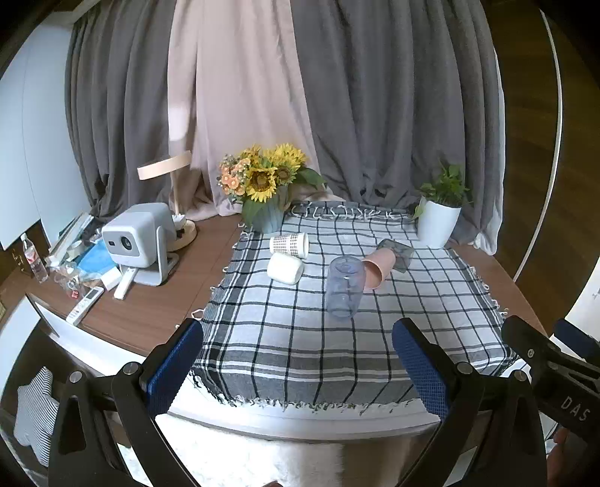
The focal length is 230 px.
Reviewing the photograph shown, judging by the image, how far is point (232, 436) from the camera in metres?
0.731

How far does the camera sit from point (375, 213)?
0.793 m

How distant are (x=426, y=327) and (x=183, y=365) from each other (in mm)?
465

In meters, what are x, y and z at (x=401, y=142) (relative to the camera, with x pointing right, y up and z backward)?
(0.325, 0.347, -0.603)

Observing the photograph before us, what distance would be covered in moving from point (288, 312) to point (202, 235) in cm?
45.0

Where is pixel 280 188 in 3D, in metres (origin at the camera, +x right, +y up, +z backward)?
(-0.048, 0.189, -0.641)

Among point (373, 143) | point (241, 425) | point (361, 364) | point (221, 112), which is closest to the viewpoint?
point (361, 364)

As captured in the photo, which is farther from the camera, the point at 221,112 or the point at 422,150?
the point at 422,150

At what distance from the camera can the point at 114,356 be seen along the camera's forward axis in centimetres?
38.5

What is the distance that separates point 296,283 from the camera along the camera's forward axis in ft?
1.742

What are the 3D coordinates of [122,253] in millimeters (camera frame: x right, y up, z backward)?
(-431, 3, -450)

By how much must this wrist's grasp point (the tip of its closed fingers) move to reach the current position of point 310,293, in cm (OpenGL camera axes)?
(2.9, -5.2, -37.4)

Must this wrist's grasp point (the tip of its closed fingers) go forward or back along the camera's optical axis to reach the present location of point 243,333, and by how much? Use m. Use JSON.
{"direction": "forward", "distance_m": 0.283}

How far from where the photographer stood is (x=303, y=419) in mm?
470

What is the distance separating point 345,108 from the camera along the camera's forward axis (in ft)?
1.901

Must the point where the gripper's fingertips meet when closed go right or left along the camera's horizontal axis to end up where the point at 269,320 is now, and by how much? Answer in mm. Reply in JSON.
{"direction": "left", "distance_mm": 55}

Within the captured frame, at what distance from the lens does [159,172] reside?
0.518 m

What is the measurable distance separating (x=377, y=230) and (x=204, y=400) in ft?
2.370

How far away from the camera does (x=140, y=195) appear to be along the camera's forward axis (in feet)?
2.497

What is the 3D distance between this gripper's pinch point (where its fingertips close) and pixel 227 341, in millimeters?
323

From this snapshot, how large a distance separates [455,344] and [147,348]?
625mm

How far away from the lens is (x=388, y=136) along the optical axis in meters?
0.634

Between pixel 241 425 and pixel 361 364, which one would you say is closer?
pixel 361 364

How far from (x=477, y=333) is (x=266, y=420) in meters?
0.563

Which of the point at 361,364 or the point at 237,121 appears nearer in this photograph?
the point at 361,364

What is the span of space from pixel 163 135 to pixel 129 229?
19.14 inches

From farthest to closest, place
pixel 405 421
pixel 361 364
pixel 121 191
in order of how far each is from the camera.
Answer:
pixel 121 191
pixel 405 421
pixel 361 364
